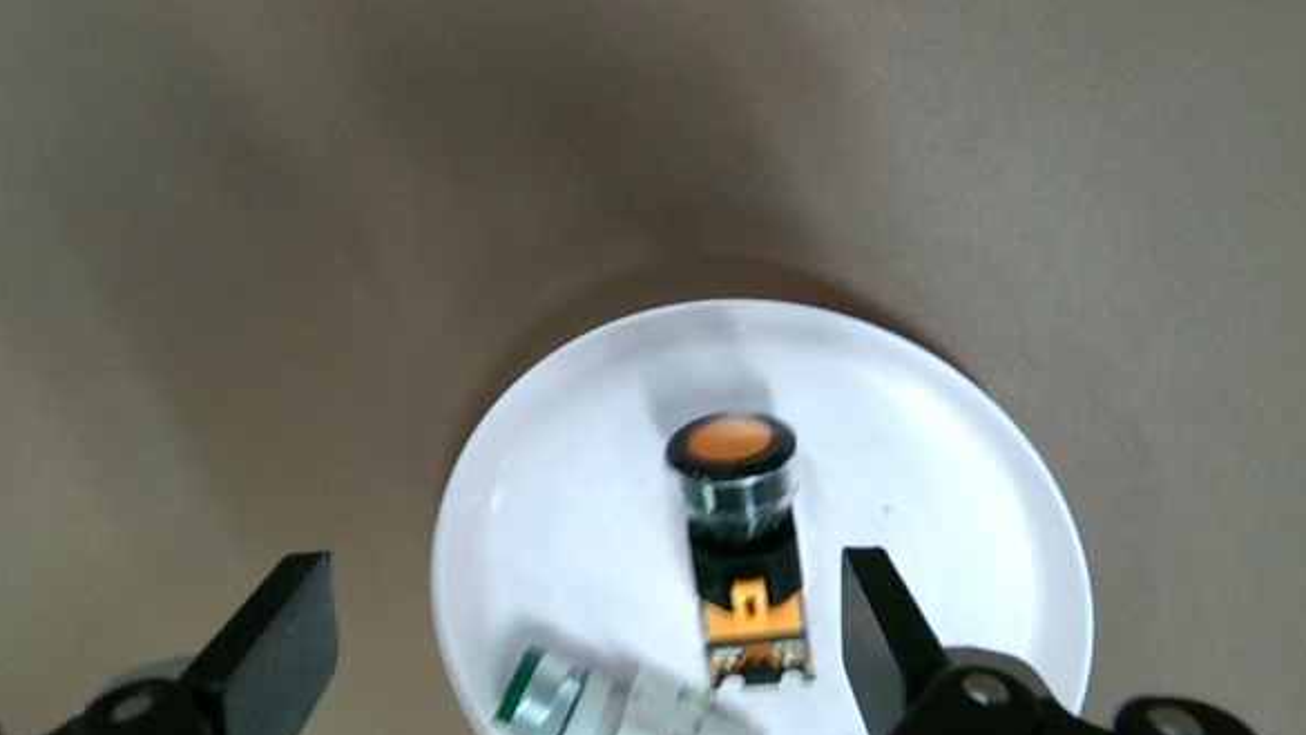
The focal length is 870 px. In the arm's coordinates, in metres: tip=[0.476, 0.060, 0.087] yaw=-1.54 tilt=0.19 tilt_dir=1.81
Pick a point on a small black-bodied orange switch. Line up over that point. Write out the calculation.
Small black-bodied orange switch: at (740, 539)
Going straight down, the gripper lands at: (660, 410)
Offset right in the picture ~ 0.024 m
Offset up in the picture ~ -0.024 m
Picture right, in the arm's axes = (cos(yaw), sin(yaw)) = (cos(-1.54), sin(-1.54)) = (0.031, -1.000)
Picture up, in the arm's axes = (-sin(yaw), cos(yaw)) = (1.000, 0.031)
Move = offset right * picture right + offset up * picture up = 0.024 * (0.031, -1.000) + (-0.024) * (1.000, 0.031) = (-0.023, -0.025) m
Goal = tip + move = (0.476, 0.060) + (-0.023, -0.025) = (0.453, 0.035) m
Distance to move = sqrt((-0.023)**2 + (-0.025)**2) = 0.034 m
Lined up to begin with (within 0.02 m)? 0.034 >= 0.02, so no
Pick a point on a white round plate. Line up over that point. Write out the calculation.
White round plate: at (996, 492)
Going straight down, the gripper lands at: (660, 410)
Offset right in the picture ~ 0.092 m
Offset up in the picture ~ -0.019 m
Picture right, in the arm's axes = (cos(yaw), sin(yaw)) = (cos(-1.54), sin(-1.54)) = (0.031, -1.000)
Picture up, in the arm's axes = (-sin(yaw), cos(yaw)) = (1.000, 0.031)
Move = offset right * picture right + offset up * picture up = 0.092 * (0.031, -1.000) + (-0.019) * (1.000, 0.031) = (-0.016, -0.093) m
Goal = tip + move = (0.476, 0.060) + (-0.016, -0.093) = (0.460, -0.033) m
Distance to move = sqrt((-0.016)**2 + (-0.093)**2) = 0.094 m
Lined up to begin with (within 0.02 m)? 0.094 >= 0.02, so no
